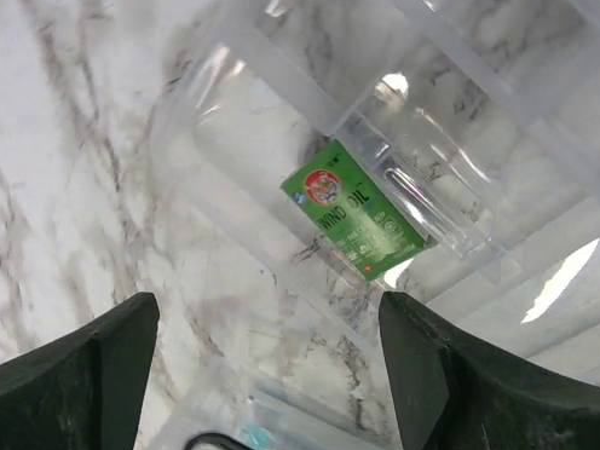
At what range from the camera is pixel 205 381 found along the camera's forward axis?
0.322m

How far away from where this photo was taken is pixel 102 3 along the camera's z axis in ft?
0.697

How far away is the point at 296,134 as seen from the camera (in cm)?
21.1

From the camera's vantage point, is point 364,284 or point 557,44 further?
point 364,284

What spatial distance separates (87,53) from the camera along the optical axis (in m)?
0.228

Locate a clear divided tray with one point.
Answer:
[482,108]

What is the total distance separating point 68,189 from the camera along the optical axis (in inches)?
10.98

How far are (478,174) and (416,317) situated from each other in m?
0.096

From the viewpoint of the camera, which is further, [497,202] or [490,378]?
[497,202]

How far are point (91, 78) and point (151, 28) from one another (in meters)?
0.047

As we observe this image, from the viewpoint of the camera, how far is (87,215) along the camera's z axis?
0.284 metres

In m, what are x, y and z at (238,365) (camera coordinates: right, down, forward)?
(-0.039, 0.091, 0.303)

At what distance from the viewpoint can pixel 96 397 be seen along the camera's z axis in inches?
3.84

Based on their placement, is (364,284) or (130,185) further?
(130,185)

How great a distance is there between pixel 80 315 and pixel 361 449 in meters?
0.216

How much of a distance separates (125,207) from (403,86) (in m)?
0.168

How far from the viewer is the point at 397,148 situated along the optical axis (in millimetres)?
198

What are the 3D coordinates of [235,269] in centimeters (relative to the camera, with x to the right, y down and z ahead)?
(-3.6, 2.5, 26.3)
